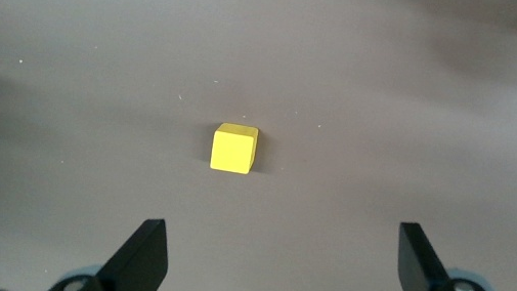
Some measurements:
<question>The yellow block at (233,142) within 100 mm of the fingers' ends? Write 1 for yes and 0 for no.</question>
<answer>0</answer>
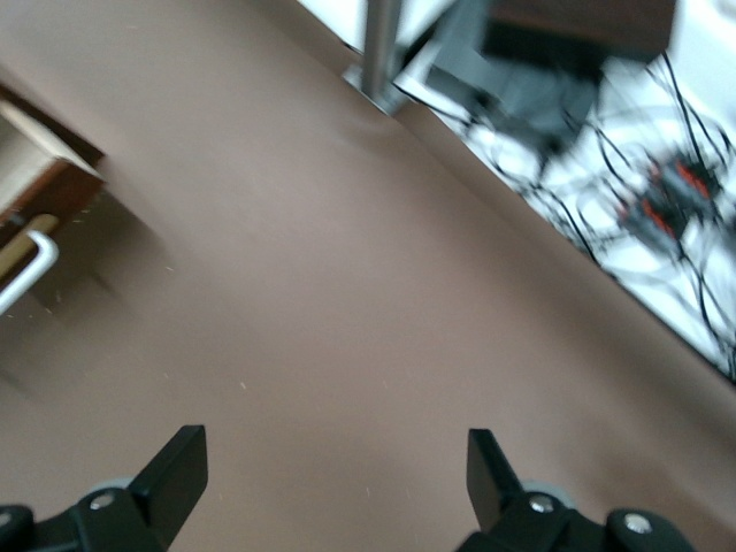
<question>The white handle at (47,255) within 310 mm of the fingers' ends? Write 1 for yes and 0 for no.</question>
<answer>0</answer>
